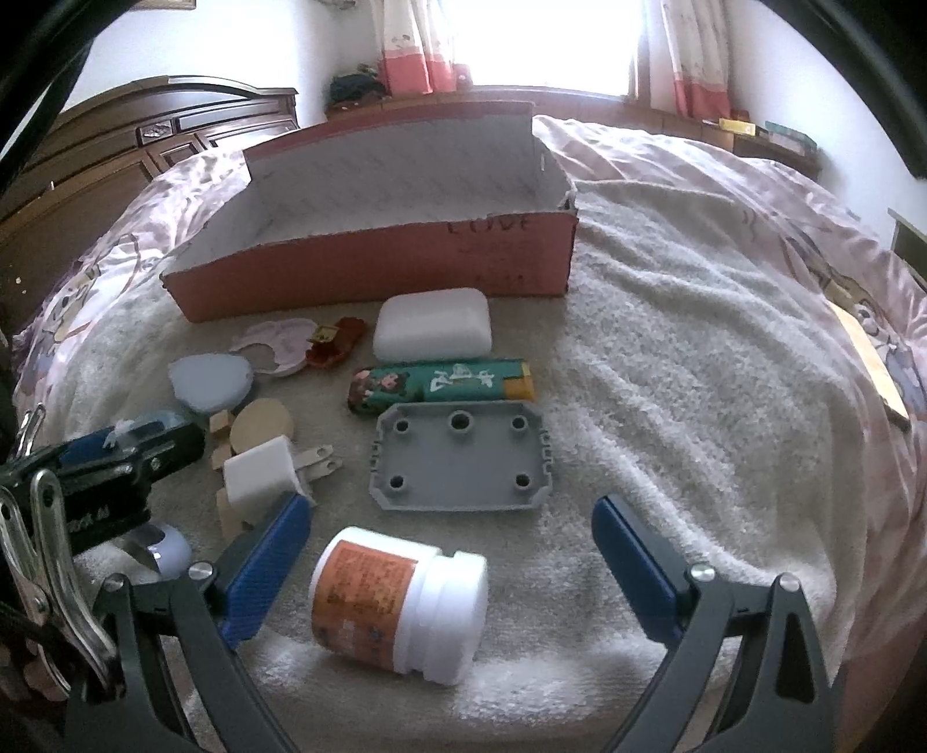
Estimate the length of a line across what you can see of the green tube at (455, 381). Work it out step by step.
Actual span ≈ 7.7 cm
Endpoints: (348, 394), (529, 373)
Span in pixels = sqrt((529 - 348)^2 + (394 - 373)^2) = 182 px
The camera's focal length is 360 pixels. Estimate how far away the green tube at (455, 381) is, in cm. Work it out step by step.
Distance = focal length * actual span / span in pixels = 360 * 7.7 / 182 = 15.2 cm
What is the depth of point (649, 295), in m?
0.183
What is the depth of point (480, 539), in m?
0.115
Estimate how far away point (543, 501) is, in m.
0.118
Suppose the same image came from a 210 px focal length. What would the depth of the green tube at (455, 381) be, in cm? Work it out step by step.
Distance = focal length * actual span / span in pixels = 210 * 7.7 / 182 = 8.9 cm
